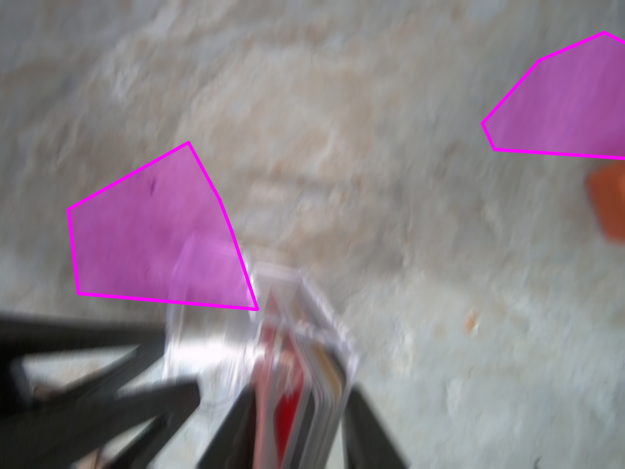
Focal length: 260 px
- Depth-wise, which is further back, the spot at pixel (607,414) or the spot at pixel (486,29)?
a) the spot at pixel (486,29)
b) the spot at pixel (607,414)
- b
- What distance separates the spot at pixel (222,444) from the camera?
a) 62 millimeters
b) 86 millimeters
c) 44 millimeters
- a
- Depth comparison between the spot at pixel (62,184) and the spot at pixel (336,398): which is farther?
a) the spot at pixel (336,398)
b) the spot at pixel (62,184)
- b
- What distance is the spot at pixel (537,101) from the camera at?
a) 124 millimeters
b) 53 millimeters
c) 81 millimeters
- a
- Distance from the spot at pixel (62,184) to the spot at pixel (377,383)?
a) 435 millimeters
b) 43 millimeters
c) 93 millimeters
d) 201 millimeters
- d
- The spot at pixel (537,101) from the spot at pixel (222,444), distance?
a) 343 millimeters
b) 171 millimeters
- b
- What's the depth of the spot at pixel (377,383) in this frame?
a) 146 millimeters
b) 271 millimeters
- a
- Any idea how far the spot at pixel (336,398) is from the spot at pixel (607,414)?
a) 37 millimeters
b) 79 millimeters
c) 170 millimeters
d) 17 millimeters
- c
